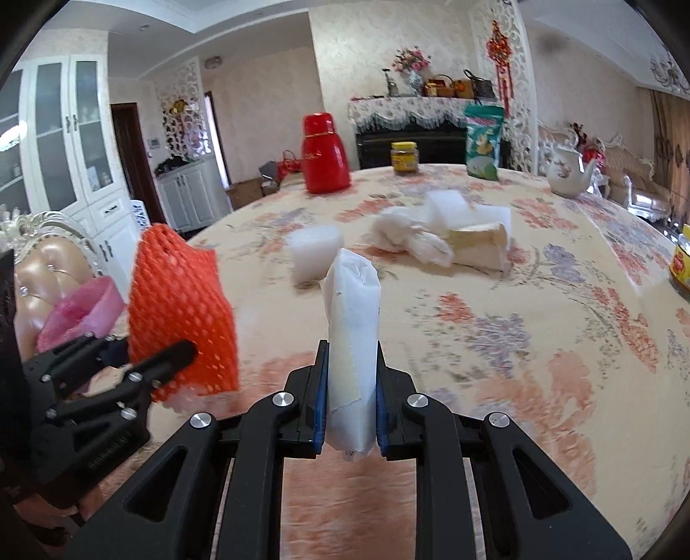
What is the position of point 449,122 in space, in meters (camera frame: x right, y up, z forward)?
(0.968, 1.549, 2.054)

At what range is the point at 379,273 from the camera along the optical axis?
0.330 metres

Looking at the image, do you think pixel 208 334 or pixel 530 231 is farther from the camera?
pixel 530 231

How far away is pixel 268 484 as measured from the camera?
0.145 feet

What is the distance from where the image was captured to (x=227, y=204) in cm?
316.4

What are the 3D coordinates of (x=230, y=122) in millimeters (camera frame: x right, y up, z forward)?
(-1876, 2588, 3377)

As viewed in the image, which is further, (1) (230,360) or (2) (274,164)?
(2) (274,164)

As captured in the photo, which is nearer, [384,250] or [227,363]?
[227,363]

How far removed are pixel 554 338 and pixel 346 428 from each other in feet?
0.734

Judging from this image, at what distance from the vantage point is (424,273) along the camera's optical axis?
31.4 centimetres

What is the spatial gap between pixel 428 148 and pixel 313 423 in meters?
2.512

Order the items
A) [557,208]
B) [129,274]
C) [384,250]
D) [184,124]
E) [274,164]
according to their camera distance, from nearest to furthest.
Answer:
1. [384,250]
2. [557,208]
3. [129,274]
4. [184,124]
5. [274,164]

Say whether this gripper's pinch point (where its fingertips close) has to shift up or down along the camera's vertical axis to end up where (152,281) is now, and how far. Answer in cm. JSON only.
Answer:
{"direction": "up", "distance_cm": 3.8}

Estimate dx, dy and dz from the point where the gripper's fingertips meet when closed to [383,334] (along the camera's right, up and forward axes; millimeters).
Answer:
(32, -9, 110)

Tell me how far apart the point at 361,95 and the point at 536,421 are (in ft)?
9.497

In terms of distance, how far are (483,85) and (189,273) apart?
9.788 ft

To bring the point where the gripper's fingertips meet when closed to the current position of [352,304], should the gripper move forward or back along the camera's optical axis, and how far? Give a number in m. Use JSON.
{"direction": "back", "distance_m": 0.027}

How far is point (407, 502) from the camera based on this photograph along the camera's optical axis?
0.114m

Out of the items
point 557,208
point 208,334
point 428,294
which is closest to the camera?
point 208,334

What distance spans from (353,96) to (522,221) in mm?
2559

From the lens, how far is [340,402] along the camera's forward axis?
0.286 feet

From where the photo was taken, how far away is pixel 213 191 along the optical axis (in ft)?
9.301

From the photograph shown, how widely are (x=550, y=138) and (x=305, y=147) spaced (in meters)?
3.254

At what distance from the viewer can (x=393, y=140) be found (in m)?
2.084

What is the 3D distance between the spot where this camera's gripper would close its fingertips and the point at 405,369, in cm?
9.2

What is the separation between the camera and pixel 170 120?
2.425 meters

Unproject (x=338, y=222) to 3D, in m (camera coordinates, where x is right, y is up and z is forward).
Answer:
(-0.017, 0.120, 0.501)
